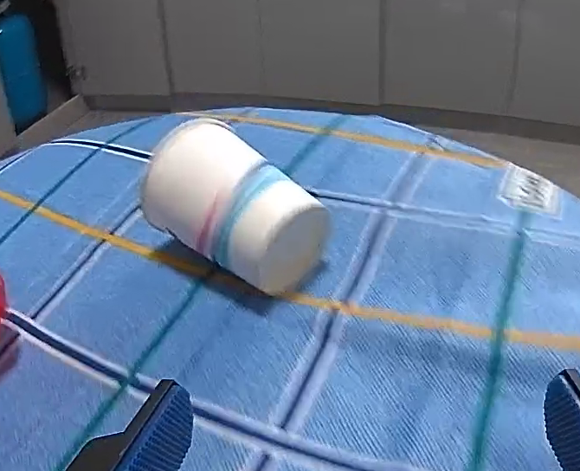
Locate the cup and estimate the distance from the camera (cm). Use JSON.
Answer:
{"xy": [236, 219], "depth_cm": 24.7}

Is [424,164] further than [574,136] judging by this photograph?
No

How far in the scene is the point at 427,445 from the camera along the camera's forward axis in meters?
0.186

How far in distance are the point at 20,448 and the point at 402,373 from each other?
17.2 cm

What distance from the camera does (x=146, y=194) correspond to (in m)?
0.277

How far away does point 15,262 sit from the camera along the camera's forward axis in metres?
0.306

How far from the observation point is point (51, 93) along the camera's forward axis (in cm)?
208.0

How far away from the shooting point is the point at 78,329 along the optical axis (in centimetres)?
25.9

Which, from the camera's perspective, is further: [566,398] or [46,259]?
[46,259]

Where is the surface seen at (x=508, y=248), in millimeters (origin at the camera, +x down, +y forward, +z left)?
(7, 266, -115)

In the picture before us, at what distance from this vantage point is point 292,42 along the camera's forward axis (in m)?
1.732

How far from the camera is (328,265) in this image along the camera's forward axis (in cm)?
28.0

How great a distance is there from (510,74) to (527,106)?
0.423 ft

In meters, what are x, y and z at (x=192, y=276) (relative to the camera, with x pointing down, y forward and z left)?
(0.022, 0.285, 0.053)

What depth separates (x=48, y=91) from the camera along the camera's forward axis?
2068 mm

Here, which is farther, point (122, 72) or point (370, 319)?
point (122, 72)

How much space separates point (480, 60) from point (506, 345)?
5.115 feet

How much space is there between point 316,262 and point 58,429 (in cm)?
15.3
